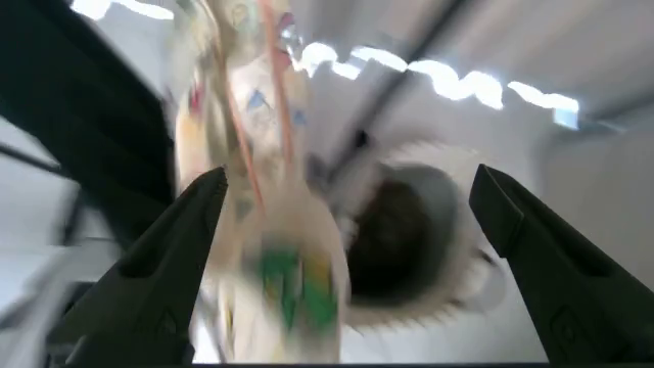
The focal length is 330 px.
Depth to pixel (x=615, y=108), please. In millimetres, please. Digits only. 1214
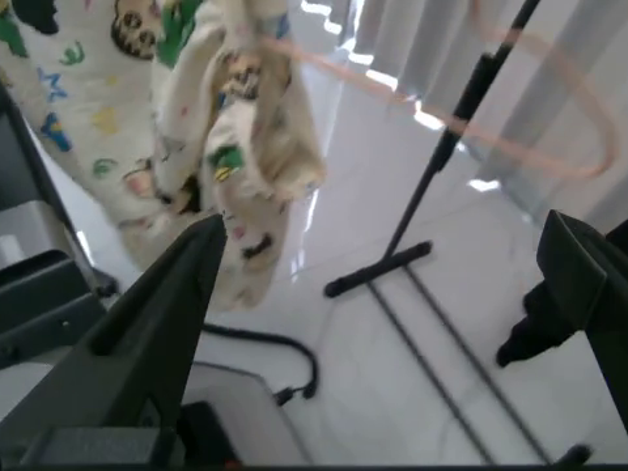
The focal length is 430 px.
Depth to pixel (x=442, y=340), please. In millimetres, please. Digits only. 1223
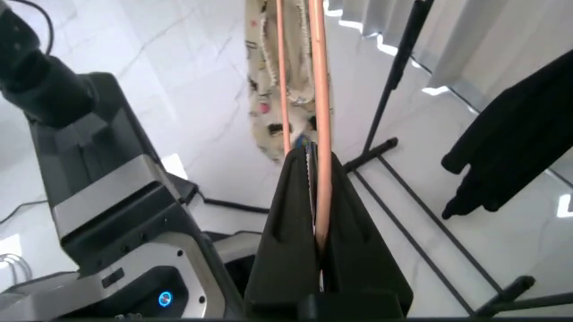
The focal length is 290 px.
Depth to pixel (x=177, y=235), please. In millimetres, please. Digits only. 360
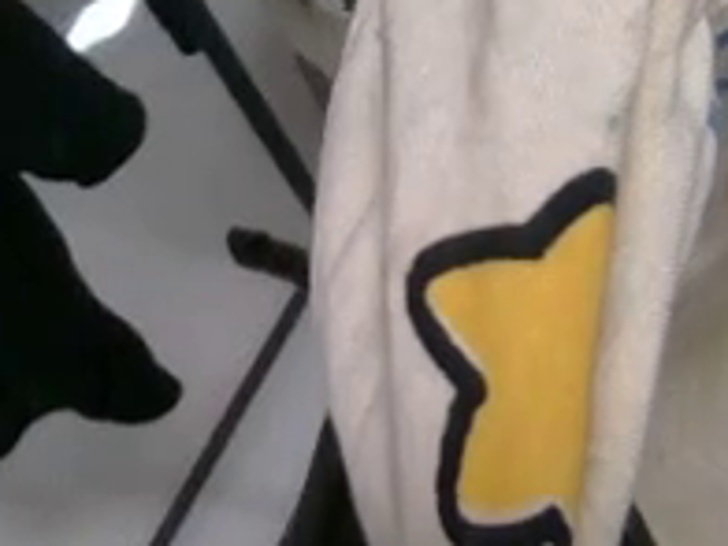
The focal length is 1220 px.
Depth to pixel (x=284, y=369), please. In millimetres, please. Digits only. 1398
